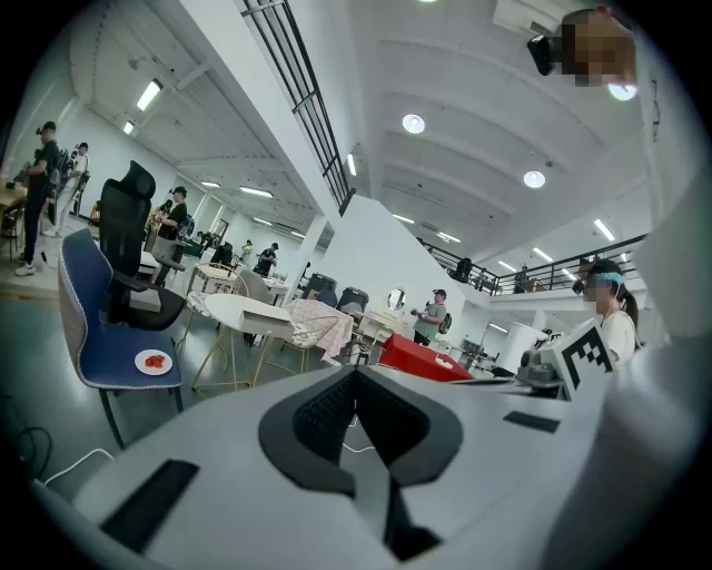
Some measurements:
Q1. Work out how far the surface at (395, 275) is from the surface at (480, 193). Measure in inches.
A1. 186.5

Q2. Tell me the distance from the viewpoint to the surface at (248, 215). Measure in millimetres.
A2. 6163

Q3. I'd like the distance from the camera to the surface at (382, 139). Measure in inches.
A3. 182.5

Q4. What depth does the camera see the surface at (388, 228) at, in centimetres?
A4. 445.1

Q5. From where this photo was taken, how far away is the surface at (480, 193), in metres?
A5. 4.885

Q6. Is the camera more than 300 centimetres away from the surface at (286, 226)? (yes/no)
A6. Yes

